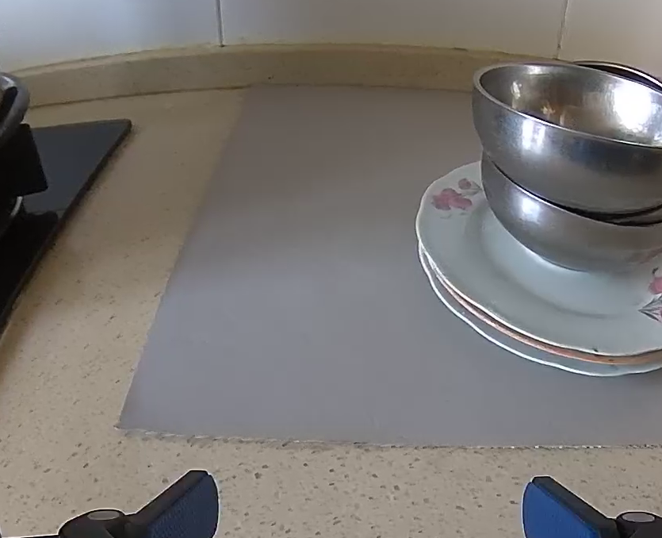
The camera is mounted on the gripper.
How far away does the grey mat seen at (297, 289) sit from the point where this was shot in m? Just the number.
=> 0.330
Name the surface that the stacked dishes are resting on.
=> A grey mat on a speckled beige countertop
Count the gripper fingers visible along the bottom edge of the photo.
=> Two
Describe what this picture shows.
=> Metal bowls are stacked on floral-patterned plates at the right, with a black appliance partly visible at the left and two gripper fingers at the bottom.
